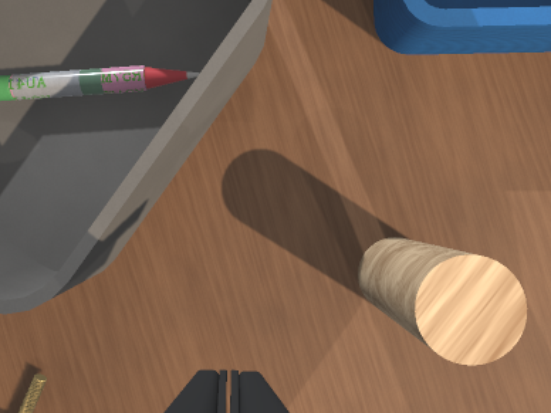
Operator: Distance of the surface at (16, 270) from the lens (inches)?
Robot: ~7.1 in.
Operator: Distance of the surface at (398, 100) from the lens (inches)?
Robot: ~8.5 in.
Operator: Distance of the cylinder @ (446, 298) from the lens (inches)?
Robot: ~5.9 in.
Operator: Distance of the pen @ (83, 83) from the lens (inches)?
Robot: ~7.5 in.
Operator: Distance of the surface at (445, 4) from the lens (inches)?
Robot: ~8.5 in.
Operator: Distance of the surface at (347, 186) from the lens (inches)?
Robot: ~8.5 in.
